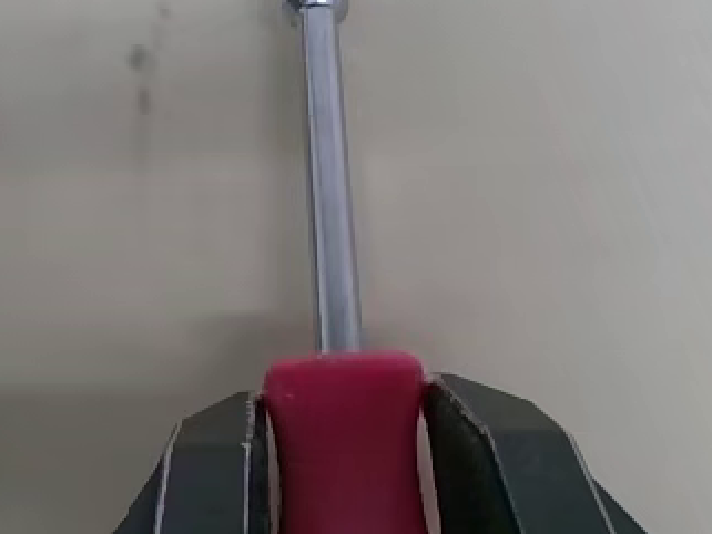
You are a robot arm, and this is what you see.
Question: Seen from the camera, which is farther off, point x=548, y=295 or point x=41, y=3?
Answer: Point x=41, y=3.

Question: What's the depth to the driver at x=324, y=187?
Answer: 117 mm.

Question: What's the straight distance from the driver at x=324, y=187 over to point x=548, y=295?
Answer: 32 mm.

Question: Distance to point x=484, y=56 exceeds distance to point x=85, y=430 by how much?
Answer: 21 mm.

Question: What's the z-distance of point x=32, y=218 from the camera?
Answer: 119 mm.

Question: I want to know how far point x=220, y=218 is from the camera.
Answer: 118 mm.

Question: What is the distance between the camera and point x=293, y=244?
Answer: 116 mm.

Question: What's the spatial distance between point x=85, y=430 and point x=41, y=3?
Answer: 70 mm.

